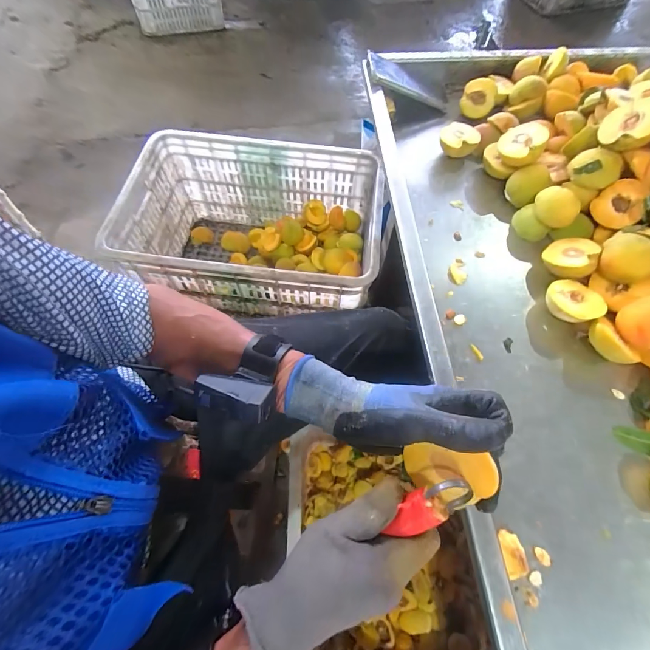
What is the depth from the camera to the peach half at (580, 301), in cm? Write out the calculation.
Edges: (547, 288), (603, 316)
Actual span across the line of sight ≈ 8.0 cm
Apparent span = √((603 - 547)² + (316 - 288)²) = 63 px
Focal length ≈ 350 px
Depth = focal length × actual span / apparent span = 350 × 8.0 / 63 = 44.4 cm
